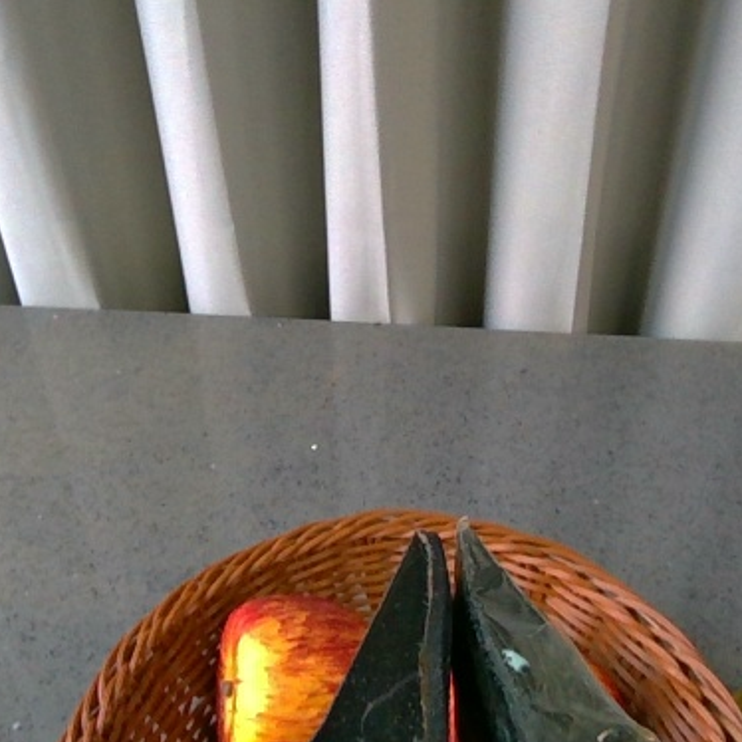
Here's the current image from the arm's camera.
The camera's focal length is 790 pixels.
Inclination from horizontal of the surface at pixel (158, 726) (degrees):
62°
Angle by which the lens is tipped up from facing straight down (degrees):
58°
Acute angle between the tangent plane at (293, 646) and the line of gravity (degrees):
78°
